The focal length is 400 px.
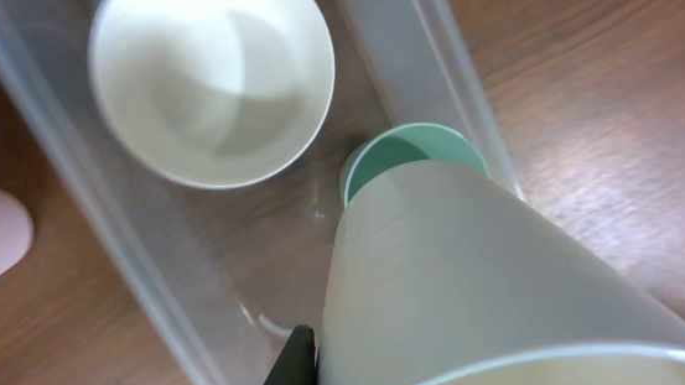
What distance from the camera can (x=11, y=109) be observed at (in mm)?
250

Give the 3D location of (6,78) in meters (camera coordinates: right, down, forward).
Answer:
(-0.214, -0.073, 0.248)

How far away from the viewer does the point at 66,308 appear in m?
0.27

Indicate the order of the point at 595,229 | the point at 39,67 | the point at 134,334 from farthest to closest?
the point at 595,229 → the point at 134,334 → the point at 39,67

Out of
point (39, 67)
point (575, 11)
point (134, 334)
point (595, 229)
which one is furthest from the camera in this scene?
point (595, 229)

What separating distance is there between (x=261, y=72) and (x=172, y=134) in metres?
0.06

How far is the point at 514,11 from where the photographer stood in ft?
0.96

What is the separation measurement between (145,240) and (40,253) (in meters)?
0.07

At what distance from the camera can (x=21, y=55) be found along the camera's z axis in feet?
0.81

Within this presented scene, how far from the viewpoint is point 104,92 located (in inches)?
7.42

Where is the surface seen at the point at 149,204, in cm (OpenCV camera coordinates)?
(-13.2, 0.9, 26.9)

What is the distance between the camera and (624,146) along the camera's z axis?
32.1 centimetres

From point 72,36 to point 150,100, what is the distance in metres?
0.09

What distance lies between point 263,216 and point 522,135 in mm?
200

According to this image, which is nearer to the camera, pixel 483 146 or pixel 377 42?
pixel 377 42

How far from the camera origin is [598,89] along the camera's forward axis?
31.2 centimetres

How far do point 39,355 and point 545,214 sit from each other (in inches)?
15.25

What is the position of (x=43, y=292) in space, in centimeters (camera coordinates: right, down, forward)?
(-20.6, 6.9, 26.4)

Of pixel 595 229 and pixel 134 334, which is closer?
pixel 134 334

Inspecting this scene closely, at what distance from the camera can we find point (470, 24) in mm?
290

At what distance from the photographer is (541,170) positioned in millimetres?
312

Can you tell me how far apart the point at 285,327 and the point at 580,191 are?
250 mm
